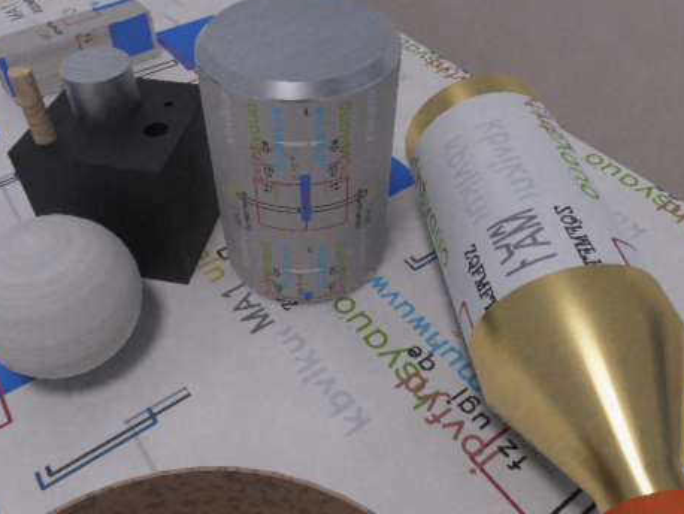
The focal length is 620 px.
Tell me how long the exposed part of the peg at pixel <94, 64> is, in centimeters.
2.1 centimeters
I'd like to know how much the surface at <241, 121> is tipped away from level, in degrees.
90 degrees
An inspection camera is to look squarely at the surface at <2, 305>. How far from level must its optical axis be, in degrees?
42 degrees
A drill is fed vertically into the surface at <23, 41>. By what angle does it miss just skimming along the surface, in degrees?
89 degrees
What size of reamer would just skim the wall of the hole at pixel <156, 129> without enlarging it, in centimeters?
1.0 centimeters
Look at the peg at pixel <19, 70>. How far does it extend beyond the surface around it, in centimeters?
3.0 centimeters
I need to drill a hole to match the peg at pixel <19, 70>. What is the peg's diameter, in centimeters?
0.8 centimeters
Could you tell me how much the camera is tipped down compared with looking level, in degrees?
48 degrees
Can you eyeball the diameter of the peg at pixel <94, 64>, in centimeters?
2.7 centimeters
